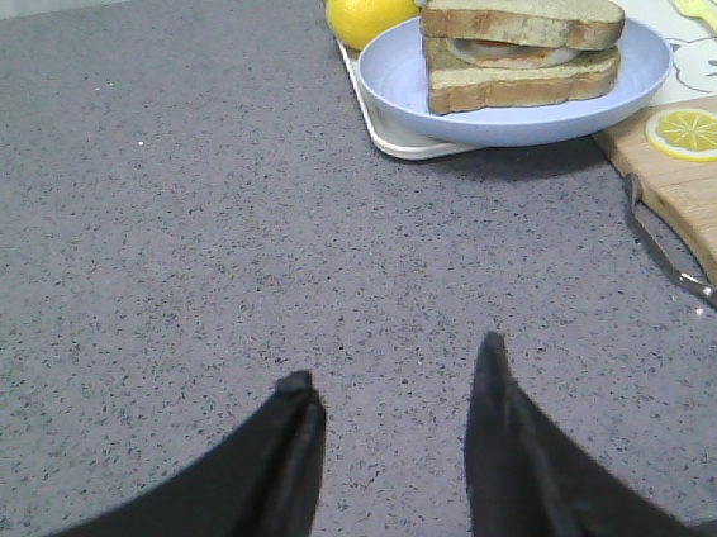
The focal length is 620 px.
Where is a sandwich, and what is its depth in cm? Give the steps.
Position in the image: (497, 53)
Edges: (425, 56), (620, 56)
Size in the image = 620 - 425 = 195 px
True size: about 14.1 cm
Distance from the camera = focal length * true size / size in the image = 620 * 14.1 / 195 = 44.8 cm
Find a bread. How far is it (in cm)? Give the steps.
Position in the image: (460, 88)
Edges: (428, 75), (616, 75)
Size in the image = 616 - 428 = 188 px
True size: about 13.0 cm
Distance from the camera = focal length * true size / size in the image = 620 * 13.0 / 188 = 42.9 cm
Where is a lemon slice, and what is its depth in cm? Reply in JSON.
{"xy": [688, 133], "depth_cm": 41.0}
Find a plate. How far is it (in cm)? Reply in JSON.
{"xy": [393, 76], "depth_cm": 48.9}
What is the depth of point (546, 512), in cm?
7.9
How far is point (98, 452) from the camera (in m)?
0.292
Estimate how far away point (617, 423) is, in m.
0.289
